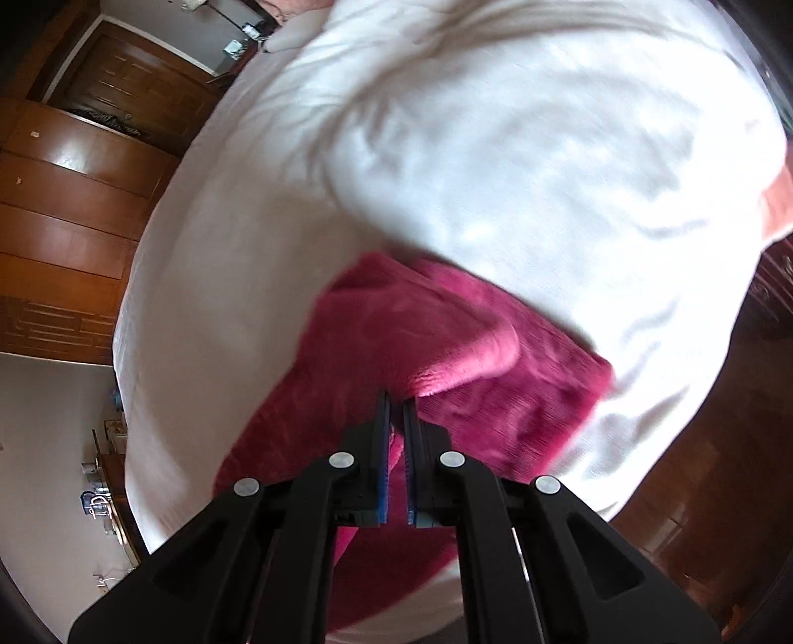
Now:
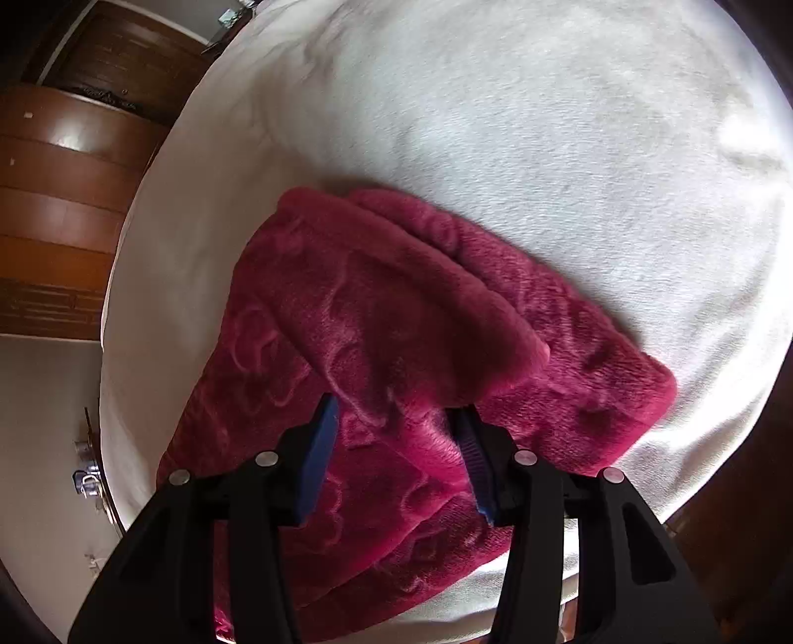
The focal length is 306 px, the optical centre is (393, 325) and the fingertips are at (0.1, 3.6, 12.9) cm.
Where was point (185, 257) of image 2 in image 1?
[252, 293]
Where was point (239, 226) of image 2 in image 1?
[311, 273]
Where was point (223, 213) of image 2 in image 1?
[293, 261]
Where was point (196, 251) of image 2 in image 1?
[263, 289]
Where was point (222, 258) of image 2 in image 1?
[289, 295]
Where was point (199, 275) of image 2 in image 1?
[268, 309]
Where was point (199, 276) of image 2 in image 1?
[269, 310]
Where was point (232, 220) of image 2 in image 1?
[303, 268]
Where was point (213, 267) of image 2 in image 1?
[280, 302]
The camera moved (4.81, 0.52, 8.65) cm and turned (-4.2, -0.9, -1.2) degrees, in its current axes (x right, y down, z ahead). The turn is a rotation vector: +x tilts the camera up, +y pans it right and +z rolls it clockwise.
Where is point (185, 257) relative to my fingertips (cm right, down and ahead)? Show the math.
Match in image 1: (252, 293)
Lens distortion: too large to triangulate
Depth by eye ≈ 24.3 cm
Right of the camera ≈ -20.3 cm
Down from the camera ≈ -6.6 cm
From the fingertips = (right, down, depth) - fingertips = (-20.3, -6.6, 24.3) - (0.1, 3.6, 12.9) = (-20.4, -10.2, 11.4) cm
Between the fingers? no
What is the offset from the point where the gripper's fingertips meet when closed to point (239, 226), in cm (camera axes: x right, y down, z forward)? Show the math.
Match in image 1: (311, 273)
Lens distortion: too large to triangulate
Depth by eye ≈ 21.3 cm
Right of the camera ≈ -12.3 cm
Down from the camera ≈ -7.9 cm
From the fingertips = (right, down, depth) - fingertips = (-12.3, -7.9, 21.3) - (0.1, 3.6, 12.9) = (-12.4, -11.5, 8.4) cm
Between the fingers? no
